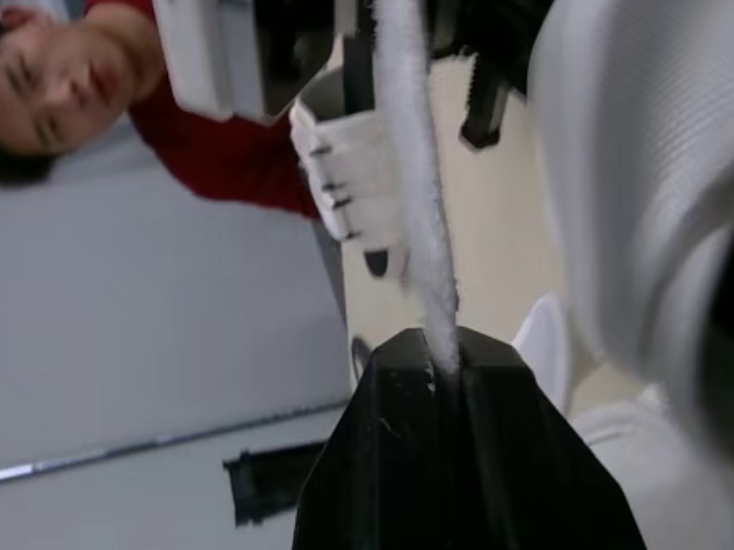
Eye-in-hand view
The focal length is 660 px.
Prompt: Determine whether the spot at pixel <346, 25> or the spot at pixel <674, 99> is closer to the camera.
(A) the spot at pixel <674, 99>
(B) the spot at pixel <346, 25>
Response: (A) the spot at pixel <674, 99>

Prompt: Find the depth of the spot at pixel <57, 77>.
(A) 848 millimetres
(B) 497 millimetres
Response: (A) 848 millimetres

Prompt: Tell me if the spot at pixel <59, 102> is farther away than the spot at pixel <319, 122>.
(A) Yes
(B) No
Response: (A) Yes

